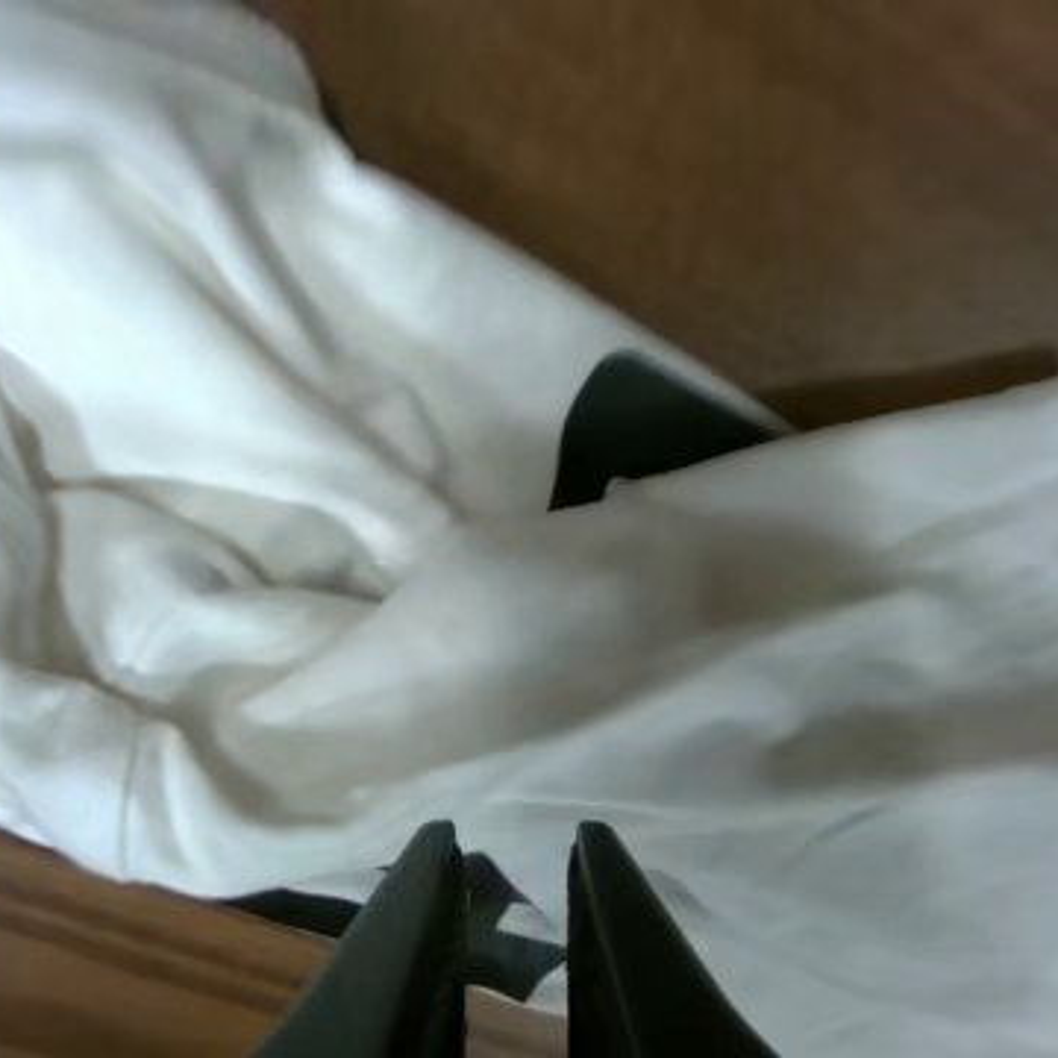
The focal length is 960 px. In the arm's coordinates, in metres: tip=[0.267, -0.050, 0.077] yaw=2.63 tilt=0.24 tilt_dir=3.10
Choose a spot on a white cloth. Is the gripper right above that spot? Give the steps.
White cloth: at (83, 556)
Spot straight below the gripper: (417, 553)
Error right in the image ≈ -0.057 m
Error up in the image ≈ 0.002 m
Image right, in the arm's axes = (cos(yaw), sin(yaw)) = (cos(2.63), sin(2.63)) = (-0.872, 0.490)
Image up, in the arm's axes = (-sin(yaw), cos(yaw)) = (-0.490, -0.872)
Move = error right * image right + error up * image up = -0.057 * (-0.872, 0.490) + 0.002 * (-0.490, -0.872) = (0.049, -0.030) m
Target = tip + move = (0.267, -0.050) + (0.049, -0.030) = (0.316, -0.080) m
Length of the move = sqrt(0.049^2 + (-0.030)^2) = 0.057 m
Lined up (within 0.02 m)? 0.057 >= 0.02, so no
